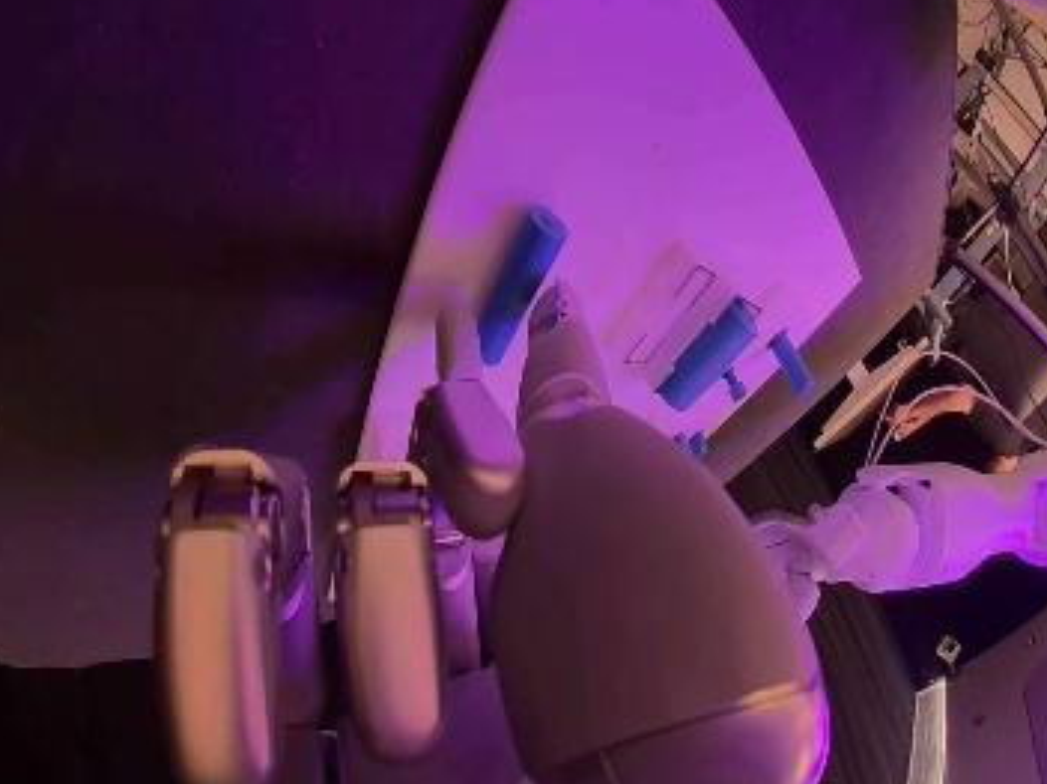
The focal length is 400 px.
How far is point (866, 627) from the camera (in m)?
1.873
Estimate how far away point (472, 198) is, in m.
0.110
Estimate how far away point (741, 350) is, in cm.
19.7
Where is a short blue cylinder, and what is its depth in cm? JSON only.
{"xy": [714, 353], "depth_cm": 19.9}
